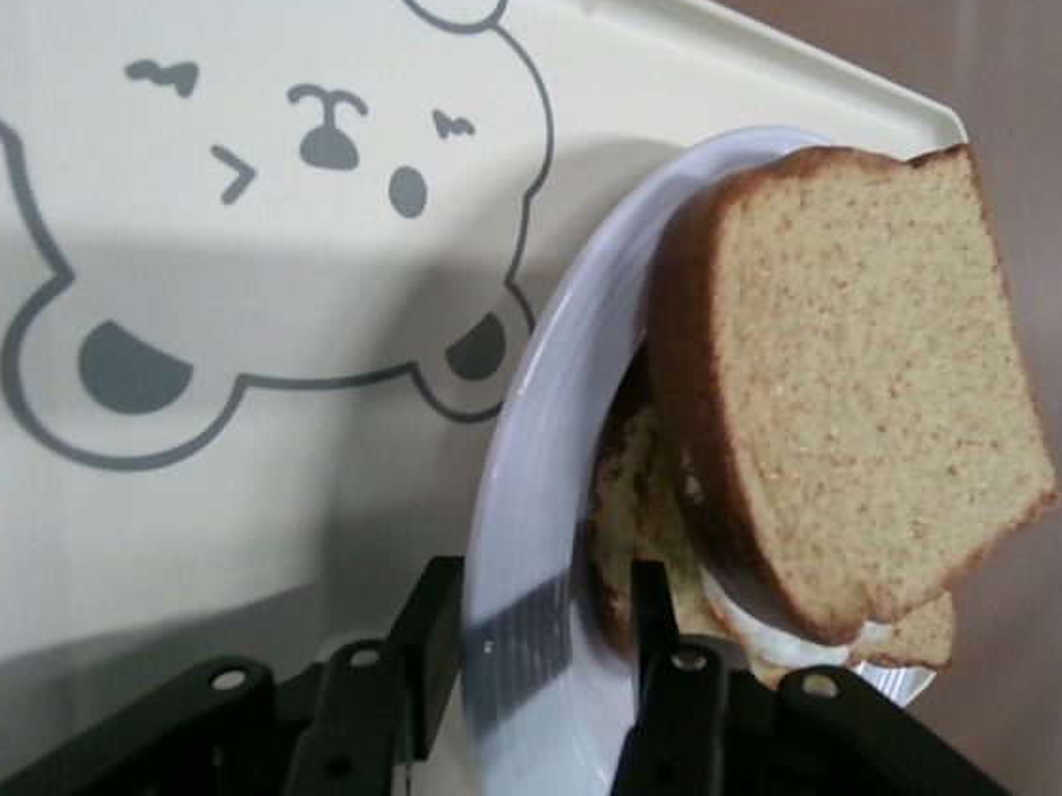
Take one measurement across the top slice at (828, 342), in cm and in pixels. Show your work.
True size: about 10.8 cm
Opposite edges: (782, 159), (898, 616)
Apparent size = sqrt((898 - 782)^2 + (616 - 159)^2) = 471 px
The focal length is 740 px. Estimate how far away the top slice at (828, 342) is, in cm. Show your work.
Depth = focal length * true size / apparent size = 740 * 10.8 / 471 = 17.0 cm
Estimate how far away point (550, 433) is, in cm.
15.0
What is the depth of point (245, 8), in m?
0.132
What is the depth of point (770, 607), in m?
0.154
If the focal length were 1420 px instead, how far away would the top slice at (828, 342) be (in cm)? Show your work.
Depth = focal length * true size / apparent size = 1420 * 10.8 / 471 = 32.6 cm
